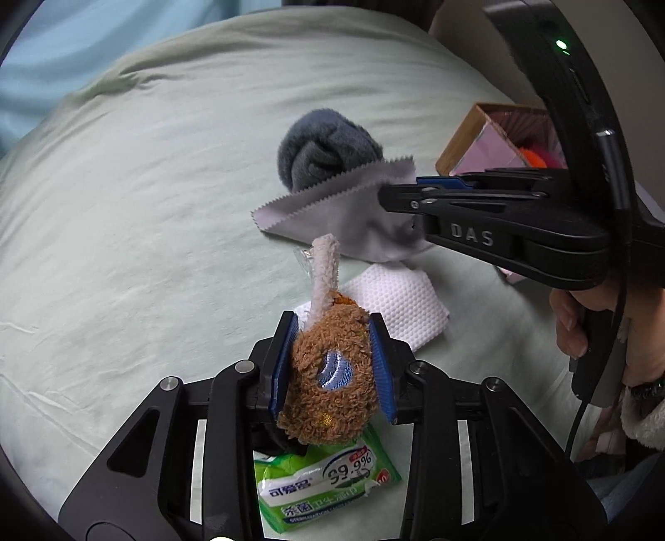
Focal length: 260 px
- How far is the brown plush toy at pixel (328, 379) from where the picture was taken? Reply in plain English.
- 9.9 centimetres.
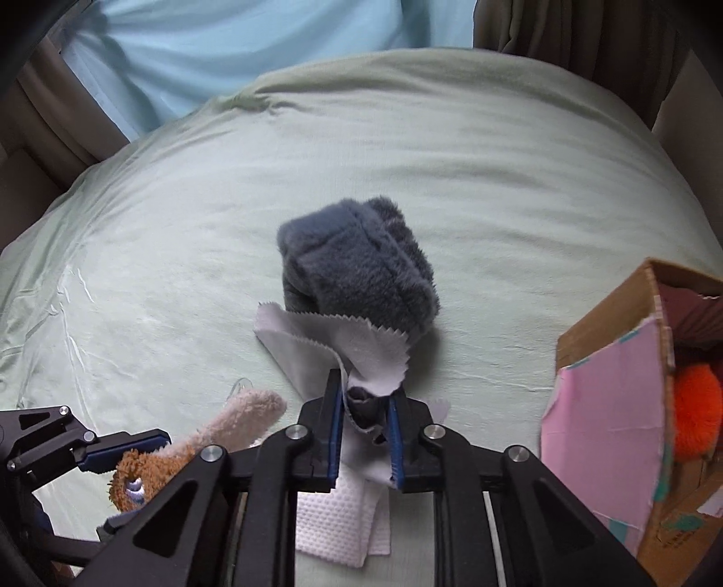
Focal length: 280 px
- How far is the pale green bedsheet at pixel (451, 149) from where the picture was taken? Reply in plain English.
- 21.8 centimetres.
